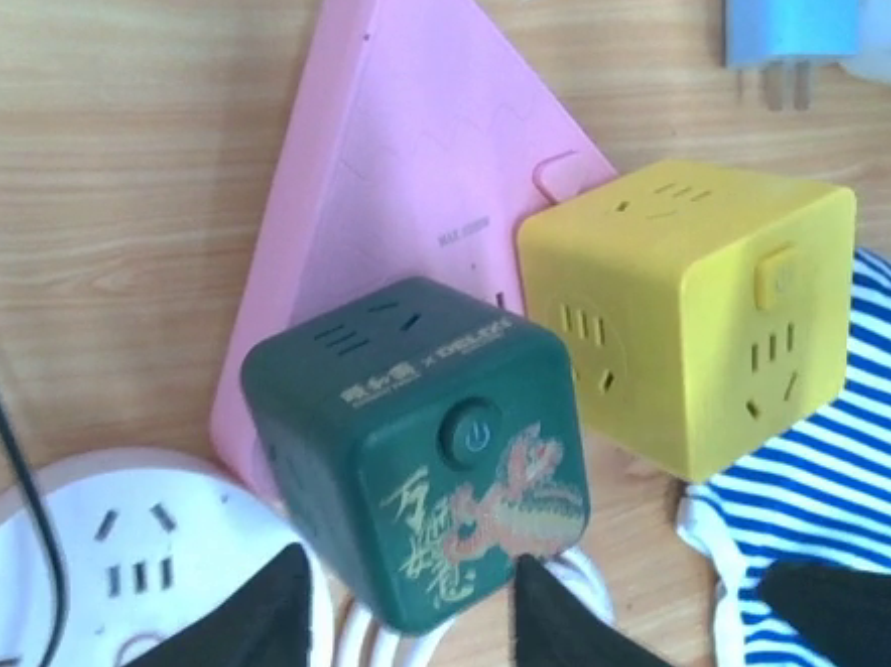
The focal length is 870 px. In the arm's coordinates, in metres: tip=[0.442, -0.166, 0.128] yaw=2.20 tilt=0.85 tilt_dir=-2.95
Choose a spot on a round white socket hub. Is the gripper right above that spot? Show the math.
Round white socket hub: pixel (166, 532)
Going straight down, the gripper lands at: (354, 530)
Offset right in the image ~ -0.025 m
Offset up in the image ~ -0.011 m
Image right, in the arm's axes = (cos(yaw), sin(yaw)) = (cos(2.20), sin(2.20)) = (-0.589, 0.808)
Image up, in the arm's axes = (-sin(yaw), cos(yaw)) = (-0.808, -0.589)
Move = offset right * image right + offset up * image up = -0.025 * (-0.589, 0.808) + (-0.011) * (-0.808, -0.589) = (0.024, -0.014) m
New position = tip + move = (0.442, -0.166) + (0.024, -0.014) = (0.466, -0.180) m
Length of the move = sqrt(0.024**2 + (-0.014)**2) = 0.028 m
Lined up (within 0.02 m)? 0.028 >= 0.02, so no
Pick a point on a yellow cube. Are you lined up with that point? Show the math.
Yellow cube: pixel (688, 260)
Going straight down, the gripper lands at: (354, 530)
Offset right in the image ~ 0.073 m
Offset up in the image ~ 0.054 m
Image right, in the arm's axes = (cos(yaw), sin(yaw)) = (cos(2.20), sin(2.20)) = (-0.589, 0.808)
Image up, in the arm's axes = (-sin(yaw), cos(yaw)) = (-0.808, -0.589)
Move = offset right * image right + offset up * image up = 0.073 * (-0.589, 0.808) + 0.054 * (-0.808, -0.589) = (-0.087, 0.027) m
New position = tip + move = (0.442, -0.166) + (-0.087, 0.027) = (0.355, -0.139) m
Length of the move = sqrt((-0.087)**2 + 0.027**2) = 0.091 m
Lined up (within 0.02 m)? 0.091 >= 0.02, so no
